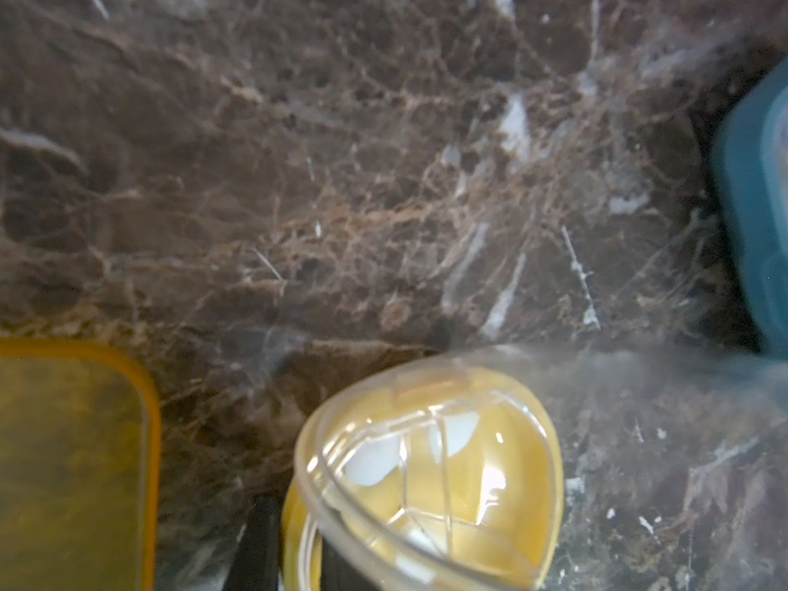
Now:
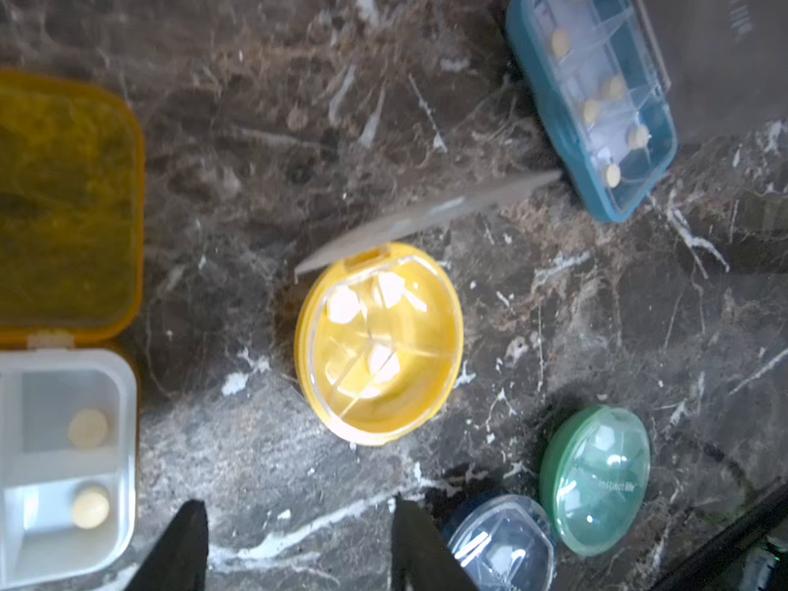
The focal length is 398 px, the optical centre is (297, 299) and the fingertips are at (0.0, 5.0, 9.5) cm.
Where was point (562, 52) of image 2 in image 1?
out of view
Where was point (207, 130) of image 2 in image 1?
[260, 348]
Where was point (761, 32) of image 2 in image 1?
out of view
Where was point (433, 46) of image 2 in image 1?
[602, 179]
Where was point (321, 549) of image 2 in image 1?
out of view
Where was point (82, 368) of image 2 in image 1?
out of view
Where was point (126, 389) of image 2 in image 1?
out of view
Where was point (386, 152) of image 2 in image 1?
[516, 342]
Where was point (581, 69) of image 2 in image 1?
out of view
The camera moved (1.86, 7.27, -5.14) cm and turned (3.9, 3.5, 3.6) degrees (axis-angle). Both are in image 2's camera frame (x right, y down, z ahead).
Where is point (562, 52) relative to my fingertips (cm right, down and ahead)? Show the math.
Same point in image 1: out of view, so can't triangulate
Estimated depth ≈ 18.4 cm
Right of the camera ≈ 12.3 cm
Down from the camera ≈ -10.7 cm
Offset = (right, down, depth) - fingertips = (12.3, -10.7, 18.4) - (0.0, 5.0, 9.5) = (12.3, -15.7, 8.9) cm
Is that point where the fingertips would close? no
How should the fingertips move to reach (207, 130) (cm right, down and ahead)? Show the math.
Same point in image 1: (260, 348)
Lens distortion: small
Corrected for the turn = (260, 348) rotated by (-3.9, -3.5, -3.6) degrees = (239, 379)
Disparity in y = 379 - 130 = 249 px
Pixels from centre = 379 - 299 = 80 px
Depth = (focal length · move down - pixels from centre · move ahead) / disparity = (398 · 7.27 - 80 · (-5.14)) / 249 = (2893.46 - (-411.2)) / 249 = 3304.66 / 249 = 13.3 cm
Right of the camera ≈ -3.0 cm
Down from the camera ≈ -5.3 cm
Offset = (right, down, depth) - fingertips = (-3.0, -5.3, 13.3) - (0.0, 5.0, 9.5) = (-3.0, -10.3, 3.8) cm
Is that point where the fingertips would close? no
